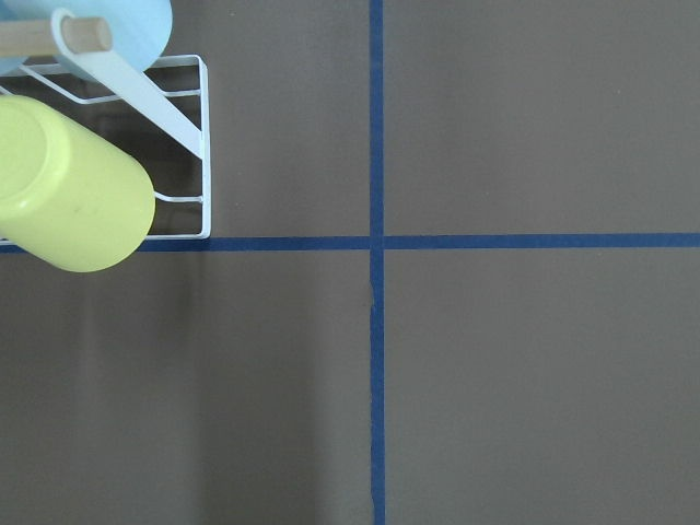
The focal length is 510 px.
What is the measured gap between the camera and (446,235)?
361mm

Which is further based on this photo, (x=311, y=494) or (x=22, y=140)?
(x=311, y=494)

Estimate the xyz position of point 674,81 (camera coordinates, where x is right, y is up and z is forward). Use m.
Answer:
(0.231, 0.129, 0.361)

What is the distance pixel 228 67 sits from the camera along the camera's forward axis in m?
0.372

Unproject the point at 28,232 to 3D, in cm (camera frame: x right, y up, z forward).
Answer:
(-14.4, 1.3, 22.5)

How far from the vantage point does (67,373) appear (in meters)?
0.366

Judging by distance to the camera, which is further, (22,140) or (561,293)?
(561,293)

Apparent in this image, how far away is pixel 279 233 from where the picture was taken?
1.198 feet

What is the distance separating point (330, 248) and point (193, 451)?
17.4cm

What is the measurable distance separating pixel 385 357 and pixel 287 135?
175mm

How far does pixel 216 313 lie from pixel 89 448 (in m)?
0.133

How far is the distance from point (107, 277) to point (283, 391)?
15.3 centimetres

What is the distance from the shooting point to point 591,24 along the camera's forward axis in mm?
365

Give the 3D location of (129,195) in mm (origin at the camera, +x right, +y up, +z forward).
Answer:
(-118, 35, 268)

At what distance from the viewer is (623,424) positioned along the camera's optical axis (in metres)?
0.351

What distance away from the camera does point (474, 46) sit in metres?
0.367

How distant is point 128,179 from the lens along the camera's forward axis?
0.269 metres

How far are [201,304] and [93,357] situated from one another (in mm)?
88

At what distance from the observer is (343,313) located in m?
0.361

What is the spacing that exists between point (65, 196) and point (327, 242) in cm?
18.0

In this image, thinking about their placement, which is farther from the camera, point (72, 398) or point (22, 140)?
point (72, 398)
